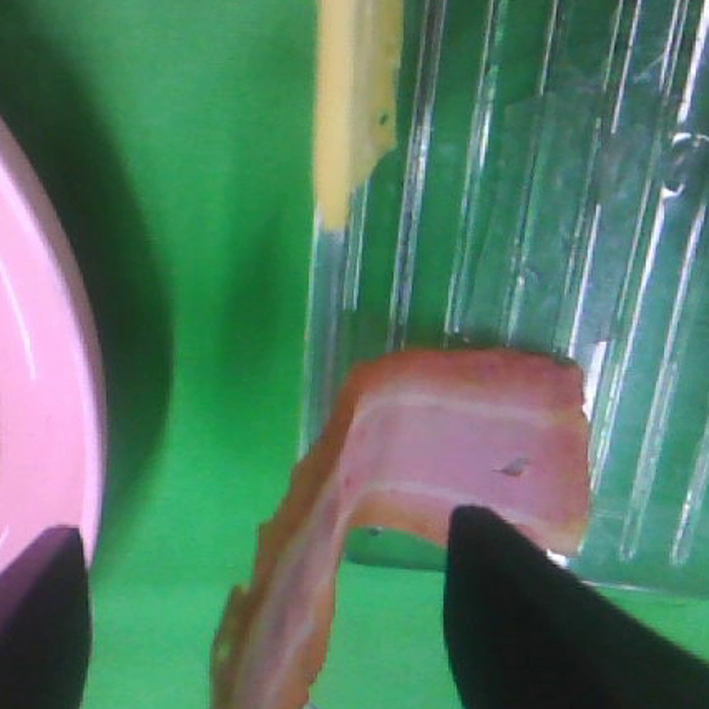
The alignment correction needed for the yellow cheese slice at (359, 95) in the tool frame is 12 millimetres right and 67 millimetres up.
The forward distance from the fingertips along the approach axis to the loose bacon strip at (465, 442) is 59 millimetres.
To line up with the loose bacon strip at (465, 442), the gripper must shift right.
